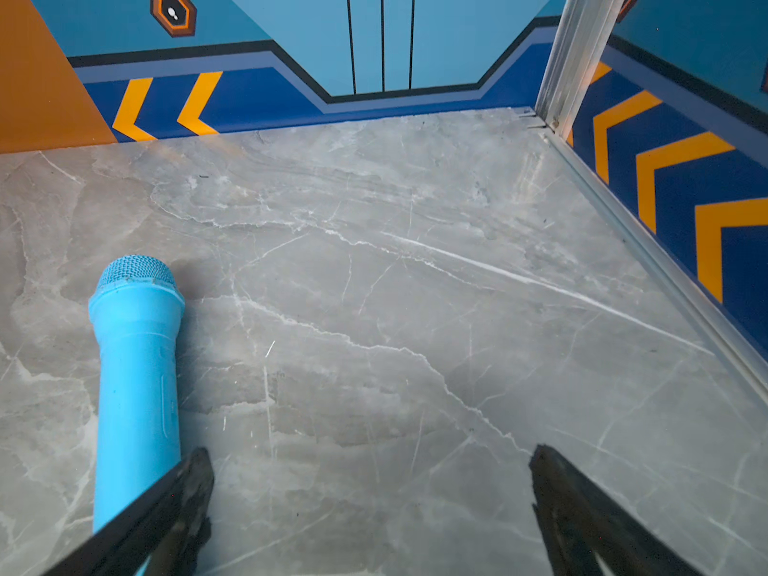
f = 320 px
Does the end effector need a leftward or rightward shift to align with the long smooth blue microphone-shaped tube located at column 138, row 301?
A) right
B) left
B

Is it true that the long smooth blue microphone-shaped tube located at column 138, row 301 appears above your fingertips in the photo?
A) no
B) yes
B

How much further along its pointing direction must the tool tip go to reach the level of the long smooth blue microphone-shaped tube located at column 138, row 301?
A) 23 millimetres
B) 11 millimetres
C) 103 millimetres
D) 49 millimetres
C

